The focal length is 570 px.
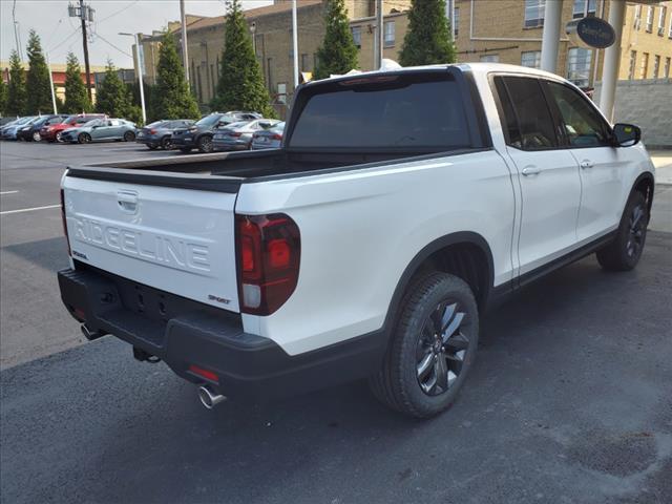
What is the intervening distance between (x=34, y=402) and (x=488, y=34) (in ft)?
115

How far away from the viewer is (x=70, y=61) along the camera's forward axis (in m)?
48.2

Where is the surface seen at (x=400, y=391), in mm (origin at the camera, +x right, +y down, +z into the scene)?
(322, 694, 2852)

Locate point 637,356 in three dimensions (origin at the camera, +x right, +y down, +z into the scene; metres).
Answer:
(2.02, 0.70, 3.82)

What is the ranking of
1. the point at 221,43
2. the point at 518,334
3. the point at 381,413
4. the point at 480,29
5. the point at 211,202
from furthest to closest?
1. the point at 221,43
2. the point at 480,29
3. the point at 518,334
4. the point at 381,413
5. the point at 211,202

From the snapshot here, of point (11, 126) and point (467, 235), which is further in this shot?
point (11, 126)

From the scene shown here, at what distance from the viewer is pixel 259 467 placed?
2.80 m

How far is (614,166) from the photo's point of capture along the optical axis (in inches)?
188

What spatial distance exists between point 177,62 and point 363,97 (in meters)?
35.8

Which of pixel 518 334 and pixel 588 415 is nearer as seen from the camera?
pixel 588 415

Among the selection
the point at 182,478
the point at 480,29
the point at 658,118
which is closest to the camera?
the point at 182,478

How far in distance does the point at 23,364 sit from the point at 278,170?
91.7 inches

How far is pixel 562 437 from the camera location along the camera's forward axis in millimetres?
2934

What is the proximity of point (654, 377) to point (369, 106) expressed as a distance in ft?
8.25

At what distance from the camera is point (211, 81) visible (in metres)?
62.1

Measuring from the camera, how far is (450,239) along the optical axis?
2.97 meters

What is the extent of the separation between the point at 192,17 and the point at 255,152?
72.8 meters

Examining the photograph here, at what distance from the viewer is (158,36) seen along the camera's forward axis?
69562 mm

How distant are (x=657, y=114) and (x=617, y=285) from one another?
17.4 m

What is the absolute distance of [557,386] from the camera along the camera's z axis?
3.46 meters

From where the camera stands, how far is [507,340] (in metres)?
4.18

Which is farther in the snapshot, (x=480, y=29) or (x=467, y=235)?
(x=480, y=29)

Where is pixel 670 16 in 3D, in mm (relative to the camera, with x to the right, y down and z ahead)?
(19764, -13931, 33781)
